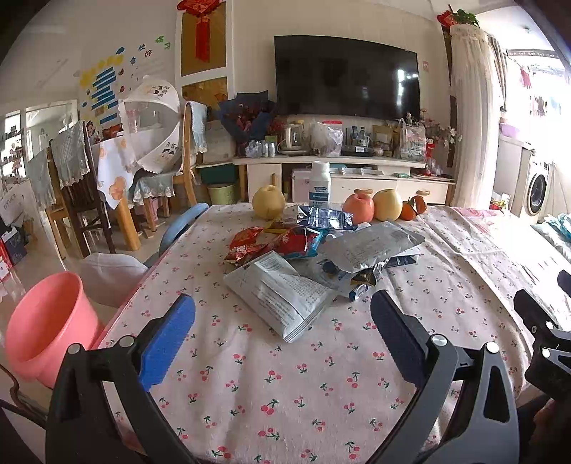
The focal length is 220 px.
Prompt: I'm trying to figure out if the spot at pixel (221,59) or the cherry-print tablecloth at (285,374) is closer to the camera. Which?
Response: The cherry-print tablecloth at (285,374).

Prompt: Estimate the camera's range to the white bottle at (320,183). Report lengths in m.
Response: 0.467 m.

Prompt: Distance between the spot at pixel (267,123) and the spot at pixel (322,361) please
Report lengths in m.
Response: 1.585 m.

Prompt: At which pixel can you see a red apple, and how far away, in m?
Response: (358,208), 0.453 m

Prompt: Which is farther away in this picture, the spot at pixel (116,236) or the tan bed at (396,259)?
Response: I can't find the tan bed in this picture.

Prompt: So how far away from us is the spot at pixel (274,331) in this picture in m?
Response: 0.242 m.

